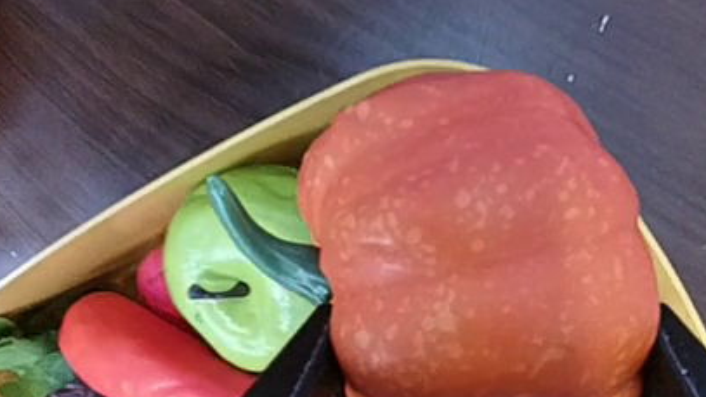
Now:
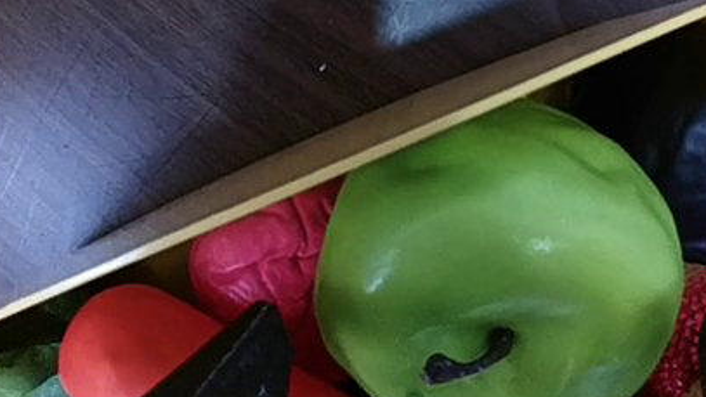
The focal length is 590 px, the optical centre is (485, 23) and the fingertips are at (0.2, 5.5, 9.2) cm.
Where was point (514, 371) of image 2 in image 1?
[249, 306]
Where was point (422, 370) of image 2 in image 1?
[187, 292]
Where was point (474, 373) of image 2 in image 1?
[217, 299]
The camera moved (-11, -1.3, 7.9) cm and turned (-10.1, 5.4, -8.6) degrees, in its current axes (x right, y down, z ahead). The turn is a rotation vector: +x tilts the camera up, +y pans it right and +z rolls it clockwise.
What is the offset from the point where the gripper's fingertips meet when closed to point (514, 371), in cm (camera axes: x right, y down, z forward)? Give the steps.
Same point in image 1: (249, 306)
Lens distortion: too large to triangulate
Estimated depth ~ 9.3 cm
Right of the camera ~ 0.5 cm
Down from the camera ~ 6.2 cm
From the fingertips = (right, down, depth) - fingertips = (0.5, 6.2, 9.3) - (0.2, 5.5, 9.2) = (0.3, 0.7, 0.1) cm
Between the fingers? yes
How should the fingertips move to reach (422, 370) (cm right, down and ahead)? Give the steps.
Same point in image 1: (187, 292)
Lens distortion: too large to triangulate
Estimated depth ~ 8.2 cm
Right of the camera ~ -1.0 cm
Down from the camera ~ 5.5 cm
From the fingertips = (right, down, depth) - fingertips = (-1.0, 5.5, 8.2) - (0.2, 5.5, 9.2) = (-1.2, 0.0, -1.0) cm
Between the fingers? yes
